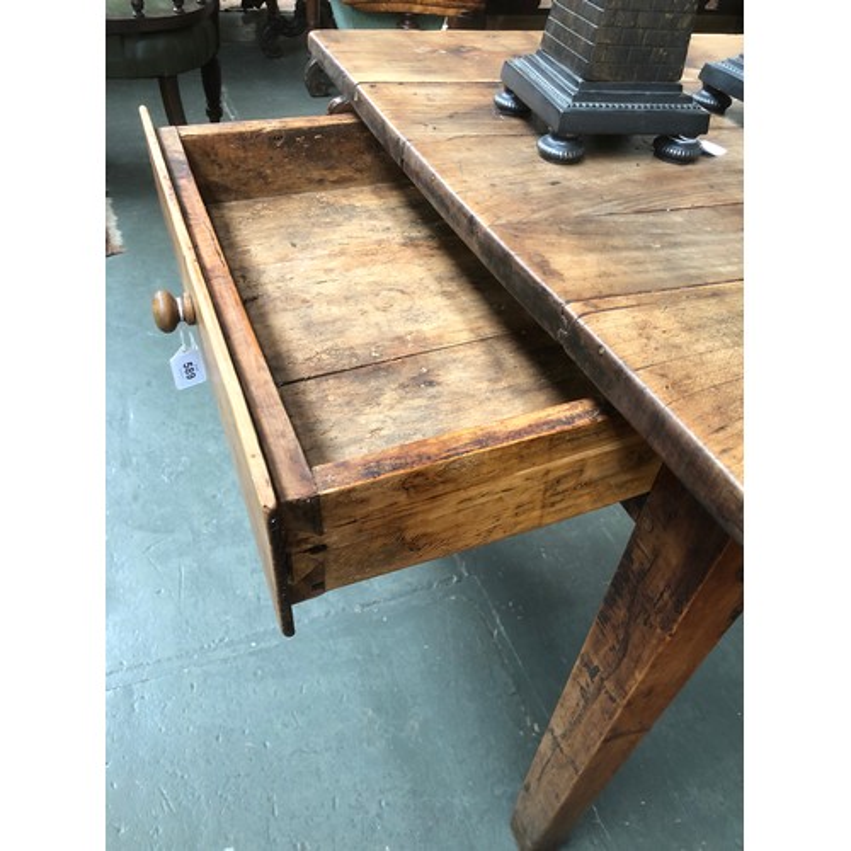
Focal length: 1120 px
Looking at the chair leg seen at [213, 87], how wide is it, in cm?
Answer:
3.6
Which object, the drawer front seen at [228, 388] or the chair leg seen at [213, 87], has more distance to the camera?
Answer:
chair leg
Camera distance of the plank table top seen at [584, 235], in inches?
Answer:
40.5
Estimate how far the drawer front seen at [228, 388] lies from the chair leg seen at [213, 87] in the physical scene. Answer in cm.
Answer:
185.7
